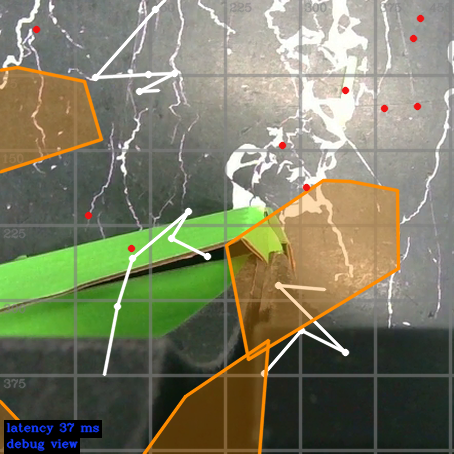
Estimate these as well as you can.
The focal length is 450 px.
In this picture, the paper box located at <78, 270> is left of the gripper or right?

left

